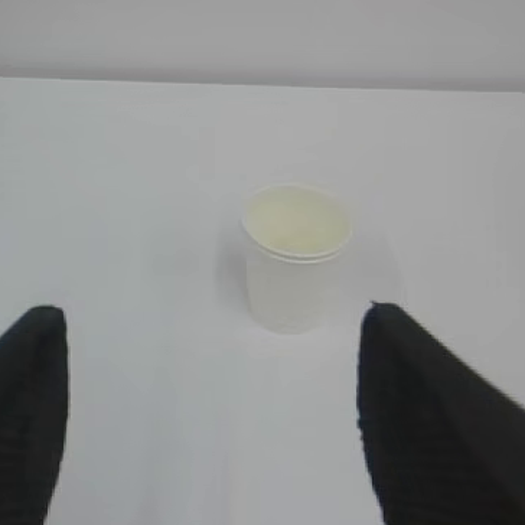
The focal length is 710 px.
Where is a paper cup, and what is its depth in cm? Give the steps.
Position in the image: (294, 224)
Endpoints: (297, 185), (297, 332)
Apparent size = 332 − 185 = 147 px
Actual size ≈ 10.1 cm
Depth = focal length × actual size ÷ apparent size = 710 × 10.1 ÷ 147 = 48.8 cm
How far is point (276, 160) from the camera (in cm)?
65.4
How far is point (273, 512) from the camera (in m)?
0.393
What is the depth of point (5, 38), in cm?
75.9
